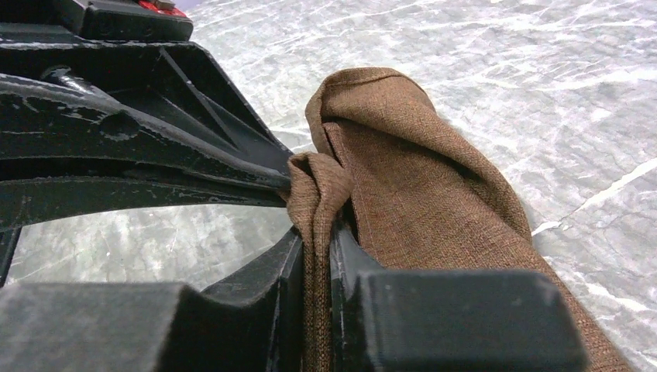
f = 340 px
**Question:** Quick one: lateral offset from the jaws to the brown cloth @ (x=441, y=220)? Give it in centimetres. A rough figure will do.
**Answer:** Right 5 cm.

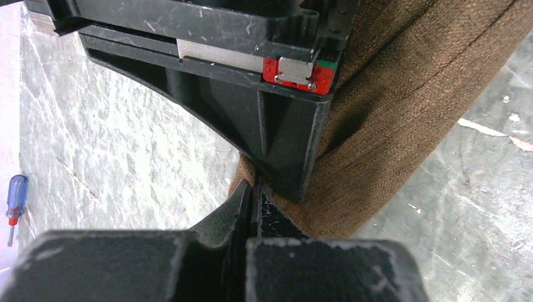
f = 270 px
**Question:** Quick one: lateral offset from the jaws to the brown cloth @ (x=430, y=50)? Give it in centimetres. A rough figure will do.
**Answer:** Right 8 cm.

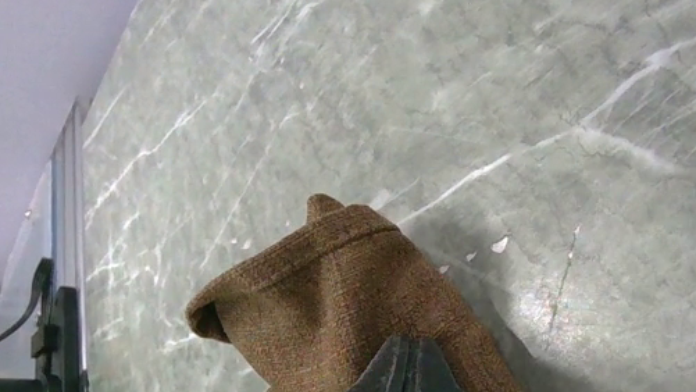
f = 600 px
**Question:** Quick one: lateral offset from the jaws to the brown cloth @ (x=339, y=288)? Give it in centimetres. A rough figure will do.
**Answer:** Left 2 cm.

